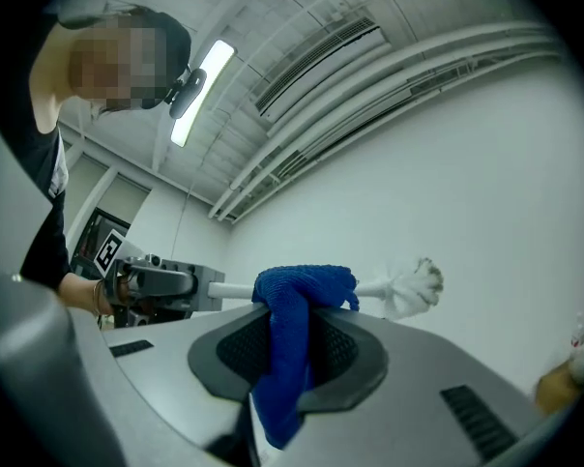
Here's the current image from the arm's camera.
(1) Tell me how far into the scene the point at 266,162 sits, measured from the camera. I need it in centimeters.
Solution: Roughly 173.5 cm.
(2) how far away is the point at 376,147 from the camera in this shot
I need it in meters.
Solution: Roughly 1.012 m.
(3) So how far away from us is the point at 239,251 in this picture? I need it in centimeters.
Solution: Roughly 204.4 cm.
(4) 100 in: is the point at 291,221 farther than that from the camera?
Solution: No.
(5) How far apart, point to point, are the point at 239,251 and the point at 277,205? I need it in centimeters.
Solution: Roughly 88.6 cm.
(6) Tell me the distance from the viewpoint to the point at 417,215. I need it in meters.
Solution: Roughly 0.656 m.
